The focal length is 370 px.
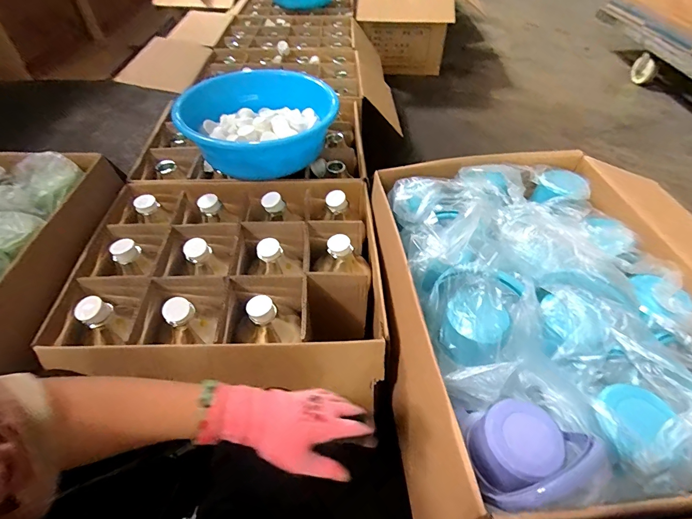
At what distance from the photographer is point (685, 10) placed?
175.1 centimetres

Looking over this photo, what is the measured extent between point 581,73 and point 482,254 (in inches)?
87.58

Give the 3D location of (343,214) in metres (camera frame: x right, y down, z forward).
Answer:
(-0.005, -0.103, 0.847)

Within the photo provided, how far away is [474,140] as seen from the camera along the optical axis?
5.850ft

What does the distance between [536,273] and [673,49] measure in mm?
2114

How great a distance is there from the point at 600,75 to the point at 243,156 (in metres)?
2.269

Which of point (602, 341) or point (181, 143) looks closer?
point (602, 341)

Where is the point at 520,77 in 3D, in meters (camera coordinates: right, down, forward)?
(0.963, -1.006, 2.029)

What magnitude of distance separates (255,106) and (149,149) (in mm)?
315

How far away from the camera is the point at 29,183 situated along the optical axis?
2.520ft

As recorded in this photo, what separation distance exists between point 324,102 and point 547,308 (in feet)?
2.728

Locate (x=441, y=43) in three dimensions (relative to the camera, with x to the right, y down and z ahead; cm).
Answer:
(51.5, -116.6, 198.4)

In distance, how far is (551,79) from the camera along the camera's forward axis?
6.645 feet

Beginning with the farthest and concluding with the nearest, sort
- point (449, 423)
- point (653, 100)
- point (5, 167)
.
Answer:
point (653, 100)
point (5, 167)
point (449, 423)

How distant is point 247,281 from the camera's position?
71.5 cm

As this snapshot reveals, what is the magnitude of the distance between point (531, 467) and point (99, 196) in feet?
3.008

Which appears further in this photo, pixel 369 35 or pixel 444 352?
pixel 369 35

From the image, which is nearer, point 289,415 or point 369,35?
point 289,415

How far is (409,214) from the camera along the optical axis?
0.733 m

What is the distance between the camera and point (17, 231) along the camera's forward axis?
682mm

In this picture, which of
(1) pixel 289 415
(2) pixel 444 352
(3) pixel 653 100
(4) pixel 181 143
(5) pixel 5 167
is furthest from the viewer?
(3) pixel 653 100

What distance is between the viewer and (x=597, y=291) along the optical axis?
1.857ft

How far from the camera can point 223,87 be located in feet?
3.022
